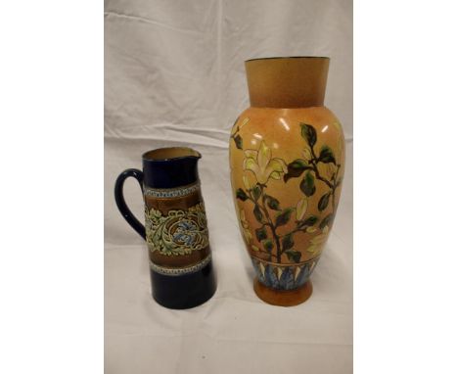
[INFO] the stoneware pottery at column 287, row 172 width, estimated: 148 millimetres.
[INFO] the stoneware pottery at column 287, row 172 len: 334 millimetres.
[INFO] object length the vase foot: 85 millimetres.
[INFO] line length the stoneware pottery at column 287, row 172 to the jug at column 173, row 227: 190 millimetres.
[INFO] length (the jug at column 173, row 227): 238 millimetres.
[INFO] farther of the stoneware pottery at column 287, row 172 and the vase foot: The vase foot.
